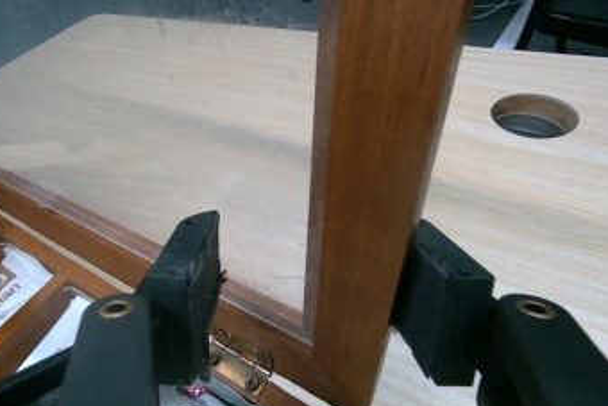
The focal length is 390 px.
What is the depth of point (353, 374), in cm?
8.9
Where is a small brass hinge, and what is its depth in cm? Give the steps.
Pixel: (242, 362)
Endpoints: (228, 378), (247, 344)
Apparent size = sqrt((247 - 228)**2 + (378 - 344)**2) = 39 px
Physical size ~ 1.2 cm
Depth = focal length * physical size / apparent size = 390 * 1.2 / 39 = 12.0 cm
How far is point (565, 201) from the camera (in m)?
0.208
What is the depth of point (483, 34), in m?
1.446
